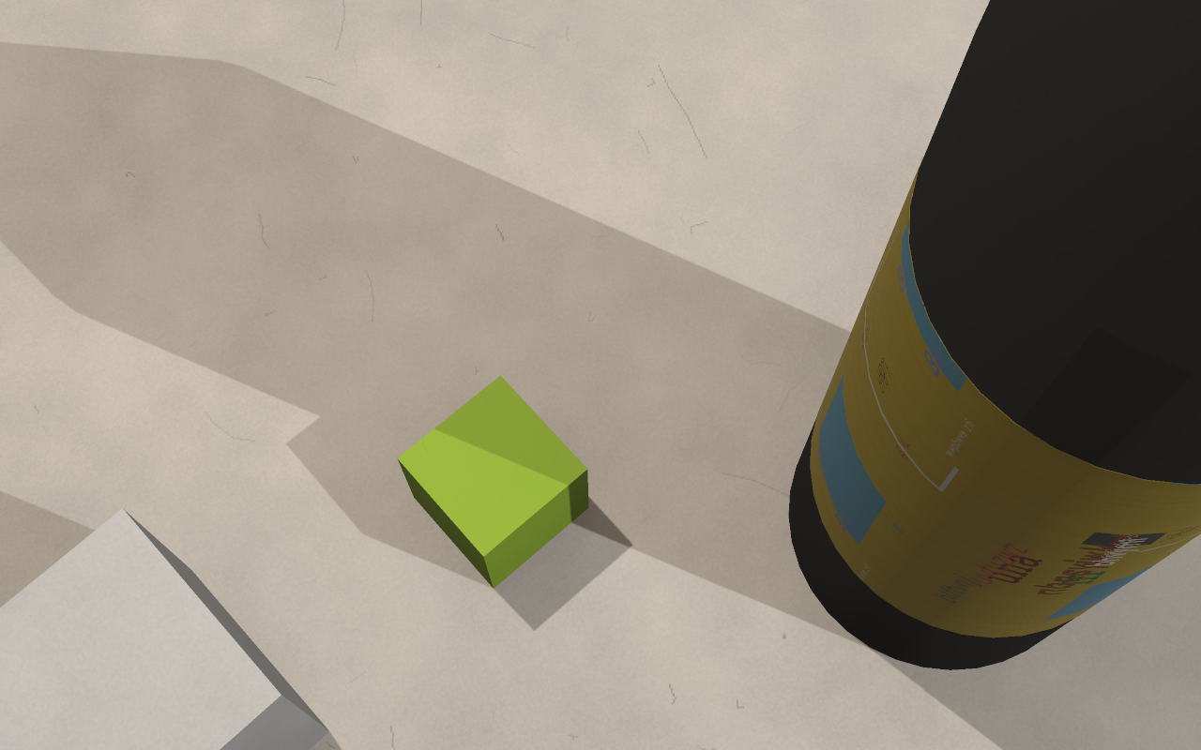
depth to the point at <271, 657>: 34.1cm
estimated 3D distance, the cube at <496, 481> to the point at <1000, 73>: 17.7cm
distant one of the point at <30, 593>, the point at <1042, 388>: The point at <30, 593>
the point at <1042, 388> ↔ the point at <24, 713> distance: 21.0cm
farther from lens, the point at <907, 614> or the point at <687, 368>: The point at <687, 368>
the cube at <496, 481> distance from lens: 32.4cm
